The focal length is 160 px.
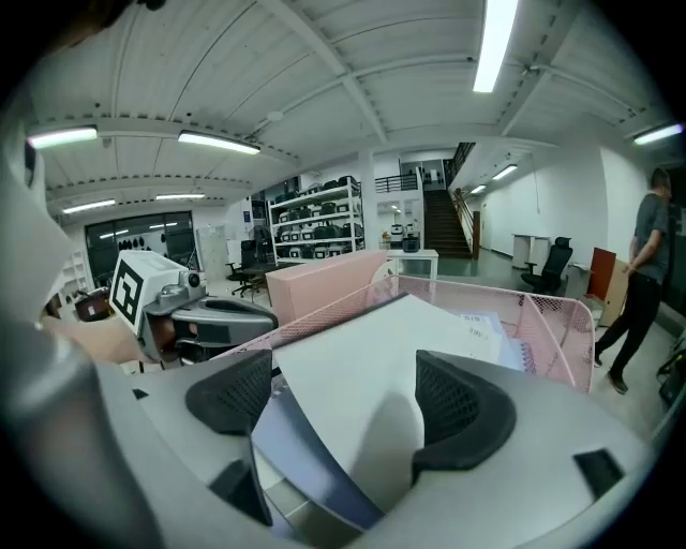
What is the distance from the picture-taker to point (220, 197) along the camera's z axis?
4.456 meters

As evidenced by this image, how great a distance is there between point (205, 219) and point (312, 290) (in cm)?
652.3

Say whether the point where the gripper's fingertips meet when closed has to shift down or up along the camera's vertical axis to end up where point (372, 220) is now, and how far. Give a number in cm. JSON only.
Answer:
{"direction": "up", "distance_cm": 98.6}

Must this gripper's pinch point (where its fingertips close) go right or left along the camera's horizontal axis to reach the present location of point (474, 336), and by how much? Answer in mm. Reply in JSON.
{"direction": "right", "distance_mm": 170}

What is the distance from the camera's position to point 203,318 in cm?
12.7

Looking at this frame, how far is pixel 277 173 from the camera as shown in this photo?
3.573 metres

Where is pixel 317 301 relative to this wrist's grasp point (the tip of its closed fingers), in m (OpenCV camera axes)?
(-0.023, -0.015, 0.096)

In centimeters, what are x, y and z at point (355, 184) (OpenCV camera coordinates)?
(24.5, -149.7, 258.5)

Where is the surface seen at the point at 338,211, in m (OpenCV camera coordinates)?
(-0.053, -1.111, 2.880)

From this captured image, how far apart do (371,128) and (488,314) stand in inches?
125.91

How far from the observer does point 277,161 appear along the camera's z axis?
2830 mm

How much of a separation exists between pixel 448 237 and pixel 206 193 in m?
7.412

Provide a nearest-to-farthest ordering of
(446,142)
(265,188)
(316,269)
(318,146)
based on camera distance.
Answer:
(316,269) < (446,142) < (318,146) < (265,188)

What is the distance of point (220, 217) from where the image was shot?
4.886 meters

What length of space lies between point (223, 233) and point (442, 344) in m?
6.449

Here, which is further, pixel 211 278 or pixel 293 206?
pixel 211 278

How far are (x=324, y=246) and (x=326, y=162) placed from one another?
1.784 m

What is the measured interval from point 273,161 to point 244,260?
2.591m

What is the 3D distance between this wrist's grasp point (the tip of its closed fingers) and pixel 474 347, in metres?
0.162

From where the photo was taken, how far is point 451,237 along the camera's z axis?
4.166 m

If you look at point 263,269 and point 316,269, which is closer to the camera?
point 316,269

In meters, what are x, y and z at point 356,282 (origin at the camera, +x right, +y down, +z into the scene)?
(0.025, 0.017, 0.265)

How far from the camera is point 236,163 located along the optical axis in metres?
2.750

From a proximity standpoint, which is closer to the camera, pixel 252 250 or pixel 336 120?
pixel 336 120

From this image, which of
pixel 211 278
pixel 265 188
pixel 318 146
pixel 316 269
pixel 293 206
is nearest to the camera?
pixel 316 269

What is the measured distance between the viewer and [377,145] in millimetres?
2410

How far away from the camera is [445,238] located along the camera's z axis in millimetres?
4245
